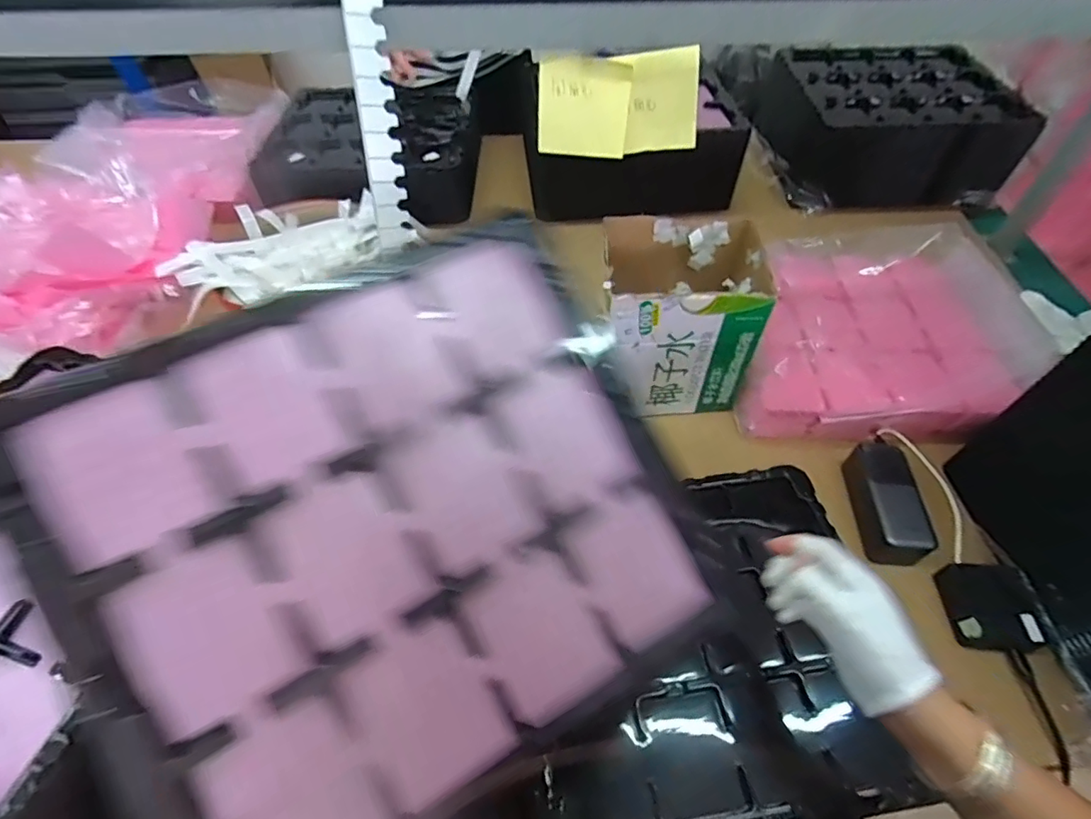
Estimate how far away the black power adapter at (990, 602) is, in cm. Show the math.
Edges: (934, 574), (1047, 644)
Actual size ≈ 13.6 cm
Size in pixels = √((1047 − 934)² + (644 − 574)²) = 133 px
Focal length ≈ 530 px
Depth = focal length × actual size / size in pixels = 530 × 13.6 / 133 = 54.2 cm
